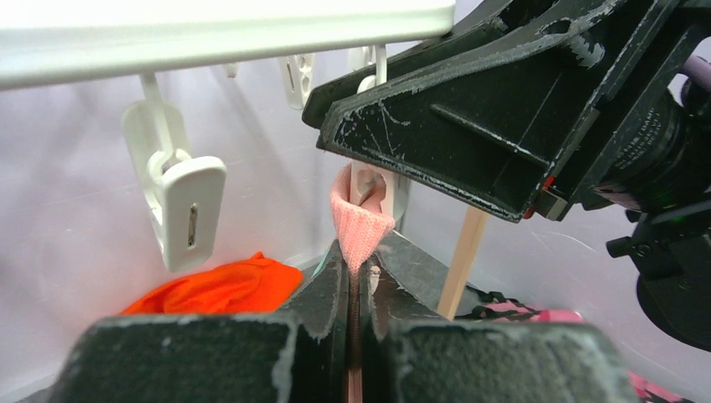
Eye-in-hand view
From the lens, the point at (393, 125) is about 0.114 m away.
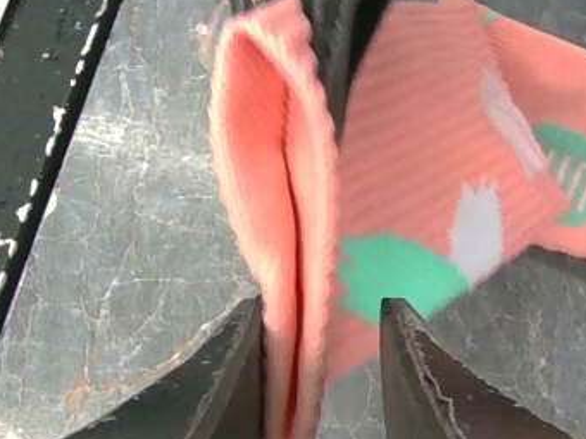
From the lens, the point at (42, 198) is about 0.348 m away.
